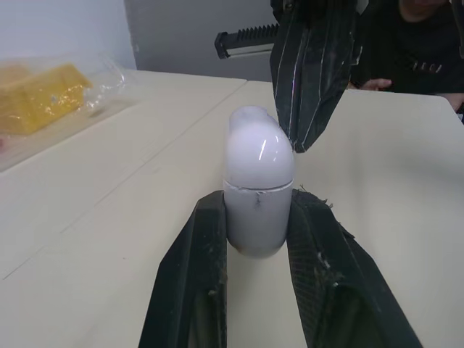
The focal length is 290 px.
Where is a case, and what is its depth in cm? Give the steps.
Location: (258, 188)
Endpoints: (223, 180), (292, 184)
Apparent size = sqrt((292 - 223)^2 + (184 - 180)^2) = 69 px
Physical size: about 1.9 cm
Distance from the camera = focal length * physical size / apparent size = 290 * 1.9 / 69 = 8.0 cm
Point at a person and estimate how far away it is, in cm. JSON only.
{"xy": [413, 43], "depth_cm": 84.8}
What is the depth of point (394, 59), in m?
0.893
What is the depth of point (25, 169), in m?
0.346
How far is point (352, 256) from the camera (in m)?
0.064
